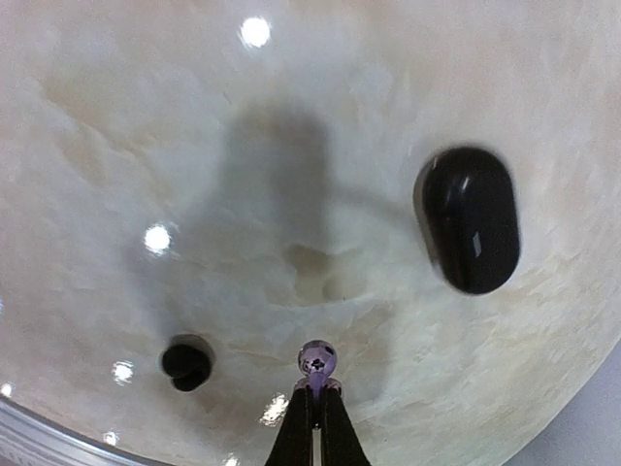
In this image, which is closer: the spot at [309, 412] or the spot at [467, 184]?
Of the spot at [309, 412] and the spot at [467, 184], nearest the camera position is the spot at [309, 412].
In this image, which is closer: the spot at [423, 369] or the spot at [399, 22]?
Of the spot at [423, 369] and the spot at [399, 22], nearest the camera position is the spot at [399, 22].
In this image, which is closer: the spot at [268, 18] or the spot at [265, 232]?
Of the spot at [268, 18] and the spot at [265, 232], nearest the camera position is the spot at [268, 18].
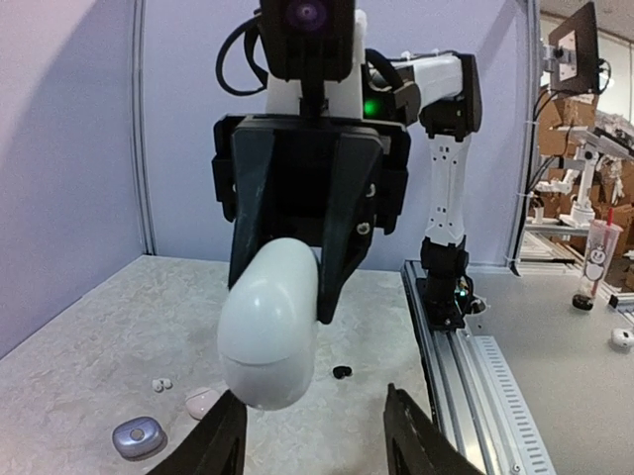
In this image, which is closer: the spot at [502, 199] or the spot at [411, 451]?
Of the spot at [502, 199] and the spot at [411, 451], nearest the camera position is the spot at [411, 451].
In this image, which is closer: the spot at [392, 14] or the spot at [163, 151]?
Of the spot at [392, 14] and the spot at [163, 151], nearest the camera position is the spot at [392, 14].
In this image, which is closer: the spot at [574, 271] or the spot at [145, 455]?
Of the spot at [574, 271] and the spot at [145, 455], nearest the camera position is the spot at [145, 455].
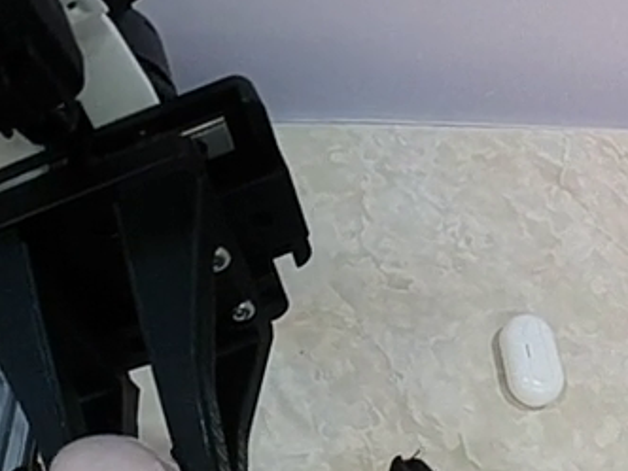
In this image, which is closer: the spot at [190, 348] or the spot at [611, 25]?
Of the spot at [190, 348] and the spot at [611, 25], nearest the camera position is the spot at [190, 348].
In this image, which is closer: the spot at [354, 82] or the spot at [243, 447]?
Of the spot at [354, 82] and the spot at [243, 447], nearest the camera position is the spot at [243, 447].
In this image, which is closer: the spot at [154, 120] or the spot at [167, 197]?
Of the spot at [154, 120] and the spot at [167, 197], nearest the camera position is the spot at [167, 197].
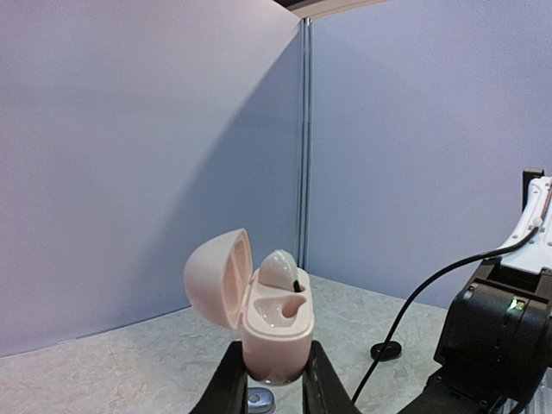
In this image, which is closer: the spot at [353, 131] or the spot at [62, 289]?
Of the spot at [353, 131] and the spot at [62, 289], nearest the camera position is the spot at [62, 289].
In this image, which is closer: the spot at [455, 47] or the spot at [398, 53]?
Of the spot at [455, 47] and the spot at [398, 53], nearest the camera position is the spot at [455, 47].
In this image, which is closer: the spot at [450, 72] or the spot at [318, 144]?
Of the spot at [450, 72] and the spot at [318, 144], nearest the camera position is the spot at [450, 72].
